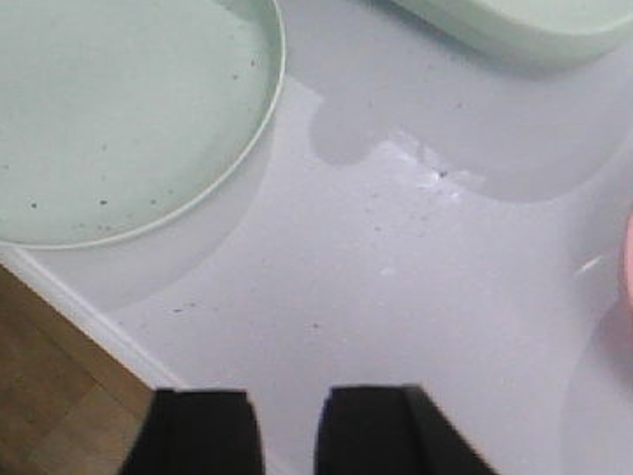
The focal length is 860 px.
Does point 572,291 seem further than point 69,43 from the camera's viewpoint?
No

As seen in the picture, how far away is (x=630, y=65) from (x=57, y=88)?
0.259m

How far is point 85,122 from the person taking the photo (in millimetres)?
377

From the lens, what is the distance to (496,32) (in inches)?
13.63

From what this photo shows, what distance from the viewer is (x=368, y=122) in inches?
15.15

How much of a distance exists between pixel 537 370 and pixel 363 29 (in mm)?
174

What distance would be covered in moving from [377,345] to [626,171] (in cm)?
13.4

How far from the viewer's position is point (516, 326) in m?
0.348

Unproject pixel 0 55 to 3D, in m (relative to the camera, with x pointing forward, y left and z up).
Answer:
(0.393, 0.146, 0.084)

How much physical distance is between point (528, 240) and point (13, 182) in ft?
0.716

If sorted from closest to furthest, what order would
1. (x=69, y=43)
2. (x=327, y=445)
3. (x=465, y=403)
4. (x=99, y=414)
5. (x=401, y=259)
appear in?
(x=327, y=445) → (x=465, y=403) → (x=401, y=259) → (x=69, y=43) → (x=99, y=414)

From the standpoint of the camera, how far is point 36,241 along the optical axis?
0.345 metres

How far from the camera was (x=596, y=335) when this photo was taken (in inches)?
13.69

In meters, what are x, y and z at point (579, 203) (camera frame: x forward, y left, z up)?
(0.371, -0.110, 0.015)

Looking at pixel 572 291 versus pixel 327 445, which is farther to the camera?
pixel 572 291

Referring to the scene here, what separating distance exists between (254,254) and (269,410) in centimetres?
6.5

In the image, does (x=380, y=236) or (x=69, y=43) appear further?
(x=69, y=43)

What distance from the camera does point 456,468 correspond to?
0.313 feet

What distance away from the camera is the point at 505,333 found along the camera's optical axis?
1.138 ft

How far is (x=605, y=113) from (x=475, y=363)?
13.2cm

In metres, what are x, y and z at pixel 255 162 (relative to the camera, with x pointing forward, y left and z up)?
(0.375, 0.026, 0.033)

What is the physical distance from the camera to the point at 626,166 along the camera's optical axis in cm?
38.0

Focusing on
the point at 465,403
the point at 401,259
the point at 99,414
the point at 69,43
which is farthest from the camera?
the point at 99,414
